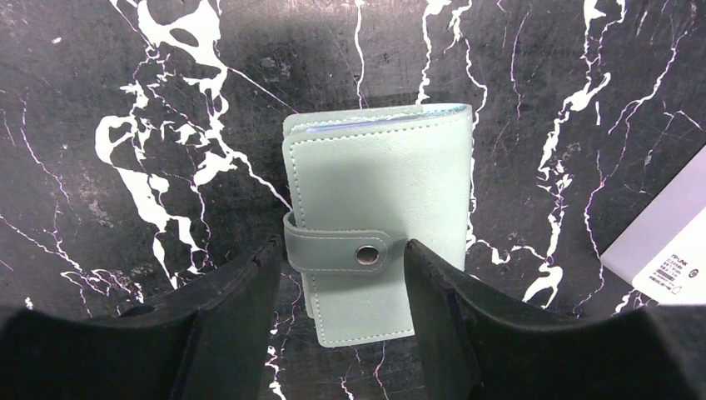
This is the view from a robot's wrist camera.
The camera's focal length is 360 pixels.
<question>From where the camera sits, does pixel (640, 236) lie nearer than pixel (469, 144)? Reply YES or NO.</question>
<answer>NO</answer>
<question>is pixel (608, 316) more distant from the lens than pixel (67, 152)
Reply YES or NO.</question>
<answer>YES</answer>
<question>Okay, how far behind pixel (439, 287) does pixel (67, 200) sit?</question>
<answer>5.5 cm</answer>
<question>please estimate depth for pixel (456, 233)</question>
<answer>15.7 cm</answer>
<question>Pixel (456, 233) is how far from pixel (439, 287)?</question>
<answer>6.9 cm</answer>
<question>How far apart, point to point, are pixel (67, 152) and pixel (640, 236)?</question>
<answer>26.9 cm</answer>
